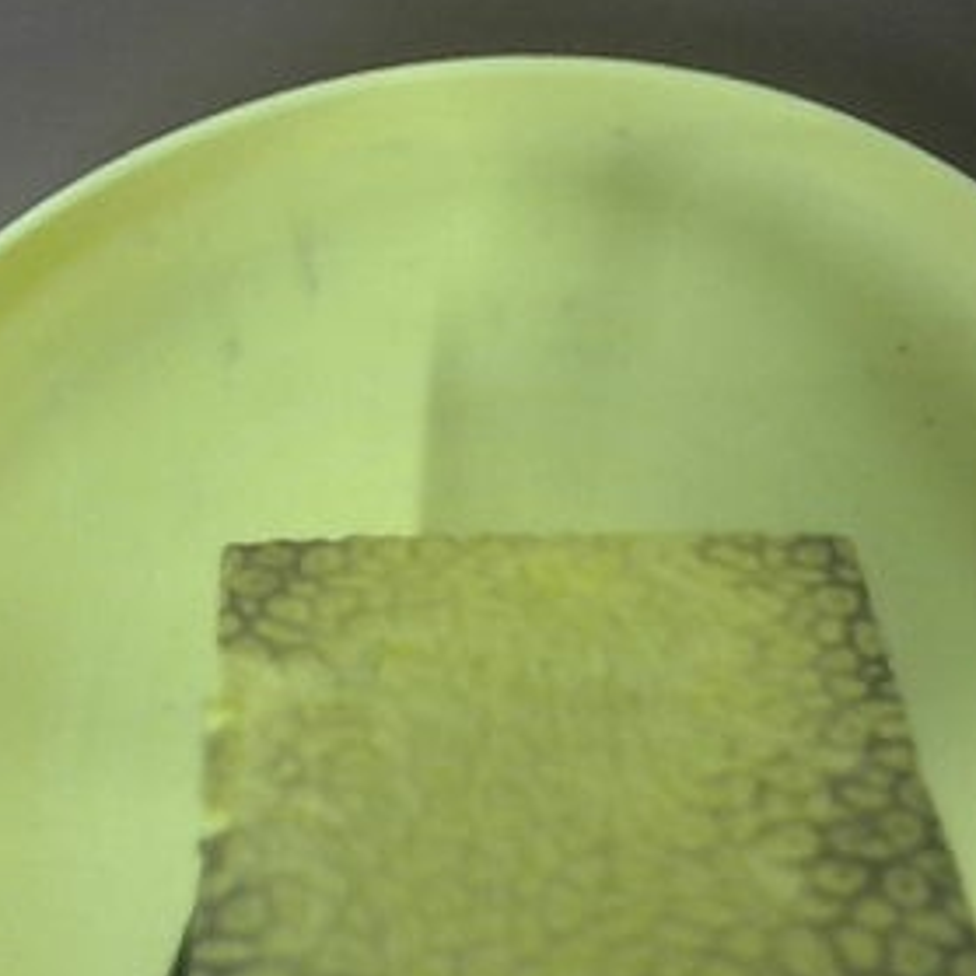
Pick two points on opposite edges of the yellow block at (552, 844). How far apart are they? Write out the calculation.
Physical span: about 5.8 cm
Endpoints: (201, 844), (949, 844)
Span in pixels = 949 - 201 = 748 px
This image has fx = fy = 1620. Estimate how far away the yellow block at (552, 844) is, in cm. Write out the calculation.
Distance from the camera = focal length * physical span / span in pixels = 1620 * 5.8 / 748 = 12.6 cm
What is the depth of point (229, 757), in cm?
13.4
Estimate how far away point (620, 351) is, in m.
0.192
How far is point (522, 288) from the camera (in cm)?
18.9
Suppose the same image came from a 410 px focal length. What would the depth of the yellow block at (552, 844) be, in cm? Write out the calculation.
Distance from the camera = focal length * physical span / span in pixels = 410 * 5.8 / 748 = 3.2 cm
